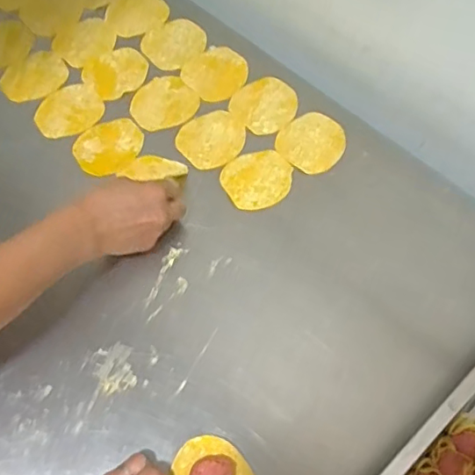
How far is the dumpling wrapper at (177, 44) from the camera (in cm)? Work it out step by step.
Endpoints: (149, 62), (198, 25)
Physical size ≈ 8.0 cm
Apparent size = √((198 - 149)² + (62 - 25)²) = 61 px
Focal length ≈ 550 px
Depth = focal length · physical size / apparent size = 550 · 8.0 / 61 = 72.1 cm
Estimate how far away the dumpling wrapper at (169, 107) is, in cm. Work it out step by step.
Endpoints: (138, 125), (188, 86)
Physical size ≈ 7.9 cm
Apparent size = √((188 - 138)² + (125 - 86)²) = 63 px
Depth = focal length · physical size / apparent size = 550 · 7.9 / 63 = 69.0 cm
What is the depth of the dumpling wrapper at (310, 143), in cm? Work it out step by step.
Endpoints: (290, 122), (335, 165)
Physical size ≈ 7.4 cm
Apparent size = √((335 - 290)² + (165 - 122)²) = 62 px
Depth = focal length · physical size / apparent size = 550 · 7.4 / 62 = 65.6 cm
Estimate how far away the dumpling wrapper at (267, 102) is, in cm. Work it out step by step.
Endpoints: (246, 128), (289, 85)
Physical size ≈ 7.6 cm
Apparent size = √((289 - 246)² + (128 - 85)²) = 61 px
Depth = focal length · physical size / apparent size = 550 · 7.6 / 61 = 68.5 cm
